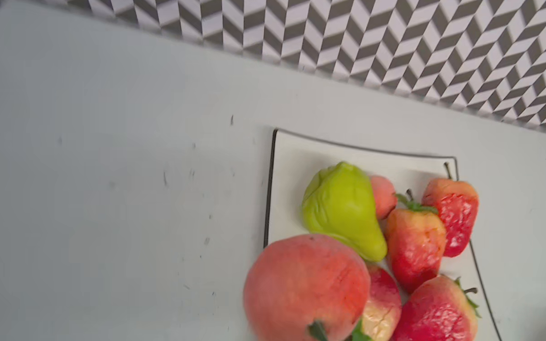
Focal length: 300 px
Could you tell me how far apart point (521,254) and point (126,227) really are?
That's roughly 423 mm.
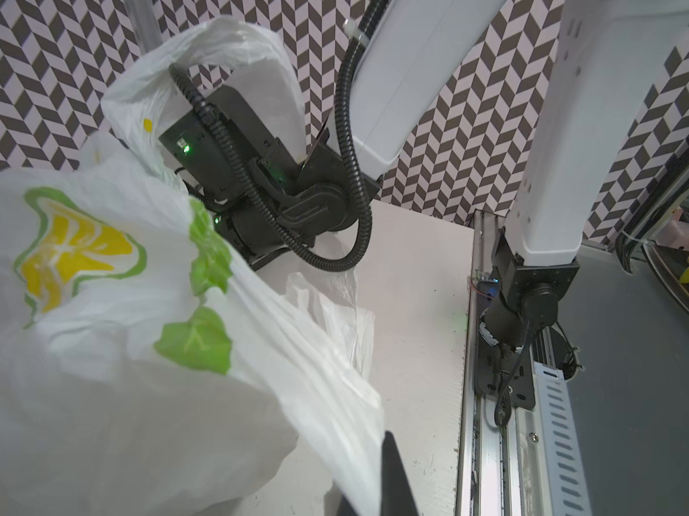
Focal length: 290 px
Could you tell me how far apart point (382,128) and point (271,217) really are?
That's roughly 112 mm.
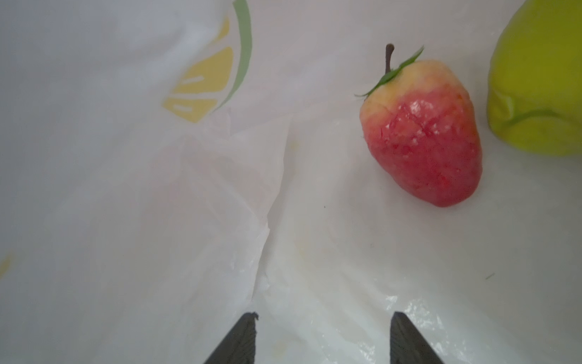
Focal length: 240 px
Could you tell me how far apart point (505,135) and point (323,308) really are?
That's roughly 149 mm.
